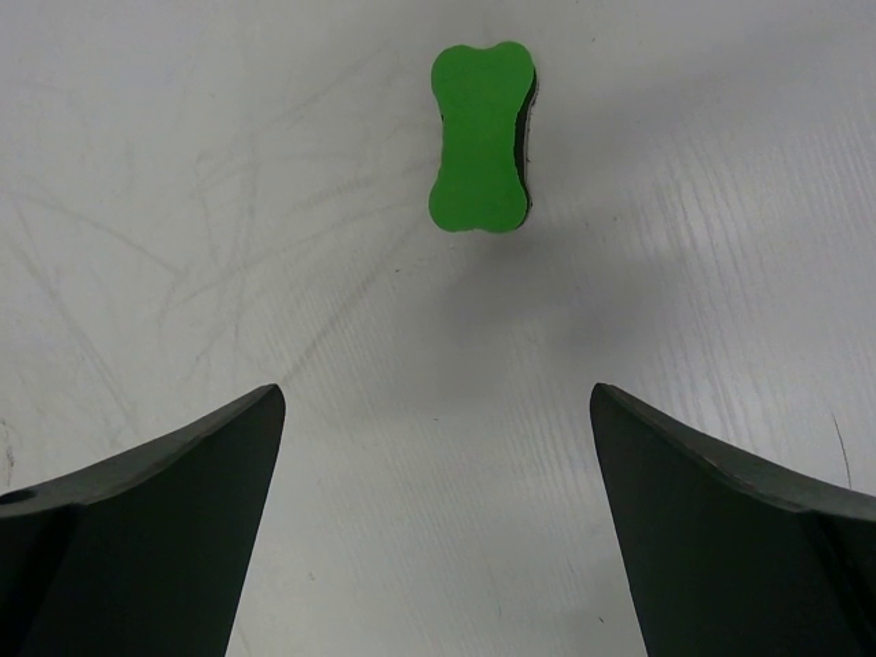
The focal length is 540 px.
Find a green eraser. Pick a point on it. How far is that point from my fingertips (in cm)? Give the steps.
Where the fingertips would meet: at (434, 399), depth ≈ 14.9 cm
Green eraser: at (479, 137), depth ≈ 21.1 cm
Ahead = object depth - fingertip depth = 21.1 - 14.9 = 6.2 cm
Right of the fingertips ≈ 1.7 cm
Down from the fingertips ≈ -9.6 cm
Straight-line distance = √(ahead² + right² + down²) = √(6.2² + 1.7² + (-9.6)²) = 11.6 cm
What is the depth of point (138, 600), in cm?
8.1
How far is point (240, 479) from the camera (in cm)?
12.0
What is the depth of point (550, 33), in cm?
21.1
